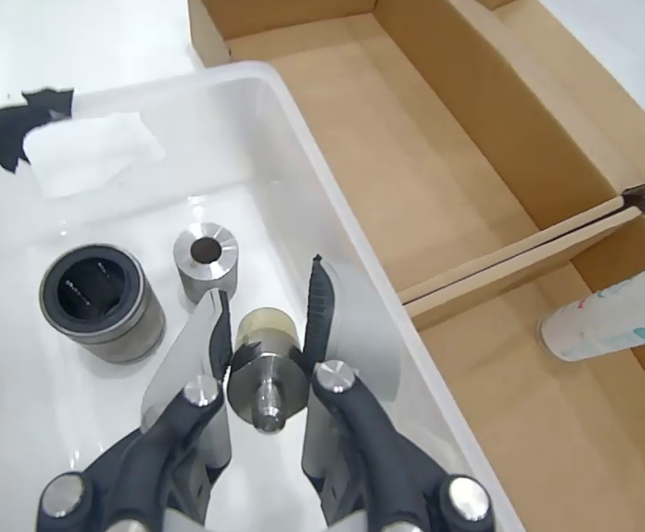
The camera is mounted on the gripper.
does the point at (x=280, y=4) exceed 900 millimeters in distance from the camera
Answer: Nope
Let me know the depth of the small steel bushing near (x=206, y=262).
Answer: Roughly 22.7 centimeters
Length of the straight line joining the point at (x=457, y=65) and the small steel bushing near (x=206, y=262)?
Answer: Roughly 29.8 centimeters
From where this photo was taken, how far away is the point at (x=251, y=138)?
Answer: Roughly 26.1 centimeters
